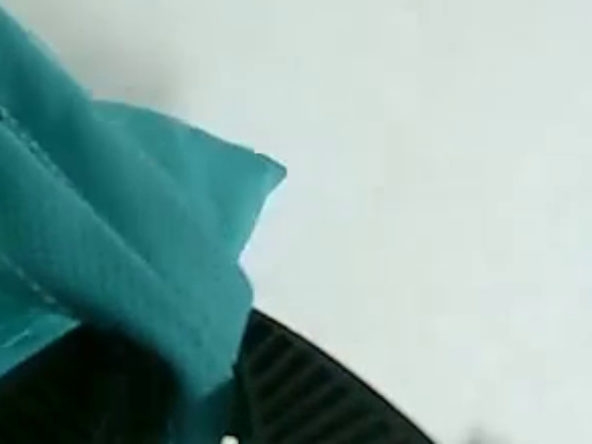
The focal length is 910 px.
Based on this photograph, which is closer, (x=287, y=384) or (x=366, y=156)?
(x=287, y=384)

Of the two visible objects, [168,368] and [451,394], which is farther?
[451,394]

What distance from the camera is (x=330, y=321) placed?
21.8 centimetres

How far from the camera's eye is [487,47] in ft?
0.792

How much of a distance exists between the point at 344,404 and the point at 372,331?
4.44 inches

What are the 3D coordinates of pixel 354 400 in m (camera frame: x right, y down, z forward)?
(0.007, 0.021, 0.109)

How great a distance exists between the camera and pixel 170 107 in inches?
8.34

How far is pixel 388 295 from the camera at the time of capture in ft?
0.732

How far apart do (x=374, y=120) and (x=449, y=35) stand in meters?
0.032

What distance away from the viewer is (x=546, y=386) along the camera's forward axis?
23.3cm

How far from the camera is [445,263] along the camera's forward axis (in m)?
0.229

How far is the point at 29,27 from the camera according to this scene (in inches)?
8.01

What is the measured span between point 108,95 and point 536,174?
0.112m

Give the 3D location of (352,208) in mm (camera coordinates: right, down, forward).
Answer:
(14, -3, 223)

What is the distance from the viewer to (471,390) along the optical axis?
0.227 metres

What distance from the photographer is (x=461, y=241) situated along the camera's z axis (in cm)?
23.1

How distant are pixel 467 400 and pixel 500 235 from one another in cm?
4.2

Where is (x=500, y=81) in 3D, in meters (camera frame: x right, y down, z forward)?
(0.053, -0.037, 0.241)

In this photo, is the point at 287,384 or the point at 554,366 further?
the point at 554,366
